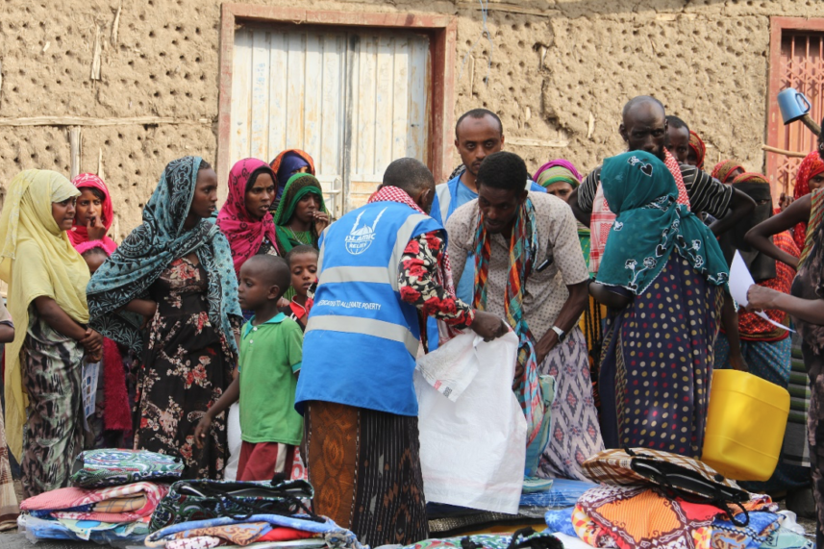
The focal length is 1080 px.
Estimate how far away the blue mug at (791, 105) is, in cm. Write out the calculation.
Endpoints: (787, 87), (796, 120)
Actual size: about 21.0 cm
Size in pixels = sqrt((796 - 787)^2 + (120 - 87)^2) = 34 px
Depth = focal length * actual size / size in pixels = 1080 * 21.0 / 34 = 667.1 cm
